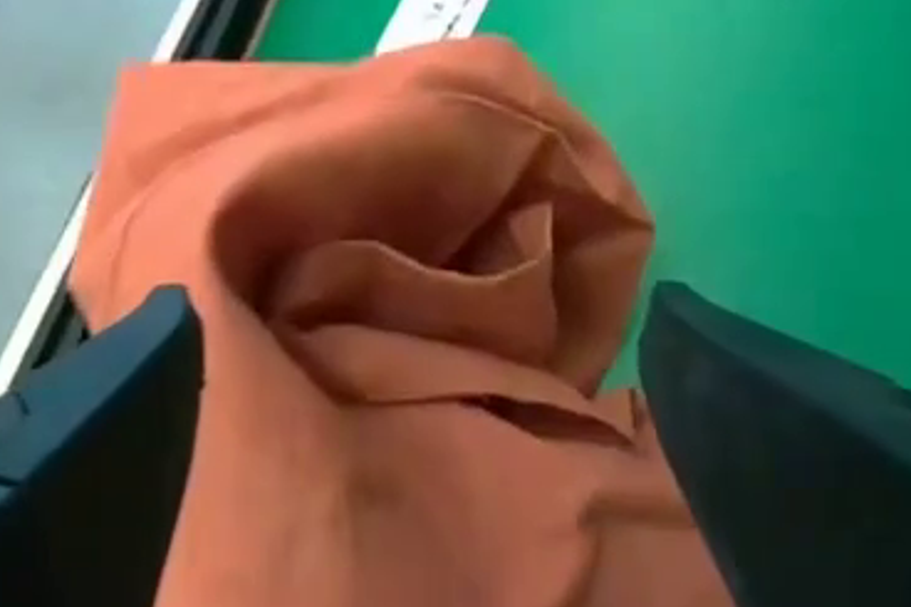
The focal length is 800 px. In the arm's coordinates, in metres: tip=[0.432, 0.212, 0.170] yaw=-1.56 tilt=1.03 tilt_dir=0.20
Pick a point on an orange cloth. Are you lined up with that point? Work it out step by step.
Orange cloth: at (384, 209)
Spot straight below the gripper: (505, 491)
Error right in the image ≈ -0.016 m
Error up in the image ≈ 0.055 m
Image right, in the arm's axes = (cos(yaw), sin(yaw)) = (cos(-1.56), sin(-1.56)) = (0.011, -1.000)
Image up, in the arm's axes = (-sin(yaw), cos(yaw)) = (1.000, 0.011)
Move = error right × image right + error up × image up = -0.016 × (0.011, -1.000) + 0.055 × (1.000, 0.011) = (0.055, 0.017) m
Target = tip + move = (0.432, 0.212) + (0.055, 0.017) = (0.487, 0.229) m
Length of the move = √(0.055² + 0.017²) = 0.058 m
Lined up (within 0.02 m)? 0.058 ≥ 0.02, so no
